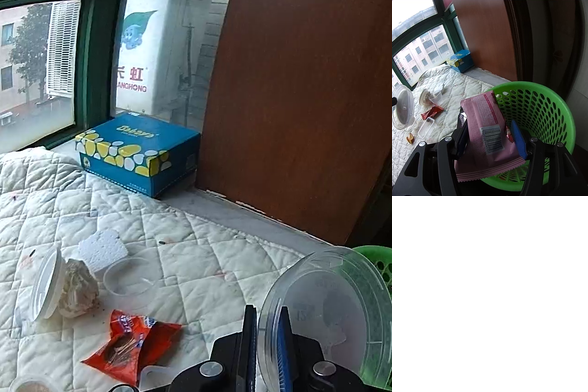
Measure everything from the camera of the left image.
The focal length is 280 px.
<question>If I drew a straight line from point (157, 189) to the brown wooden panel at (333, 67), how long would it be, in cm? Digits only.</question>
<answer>35.6</answer>
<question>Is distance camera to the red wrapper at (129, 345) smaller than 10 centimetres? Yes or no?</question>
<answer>no</answer>
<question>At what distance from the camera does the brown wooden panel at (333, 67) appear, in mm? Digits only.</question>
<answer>333</answer>
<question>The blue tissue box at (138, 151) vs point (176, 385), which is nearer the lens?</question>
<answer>point (176, 385)</answer>
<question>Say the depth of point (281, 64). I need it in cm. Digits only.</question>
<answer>37.4</answer>
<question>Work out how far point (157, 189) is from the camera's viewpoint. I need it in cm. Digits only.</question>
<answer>52.3</answer>
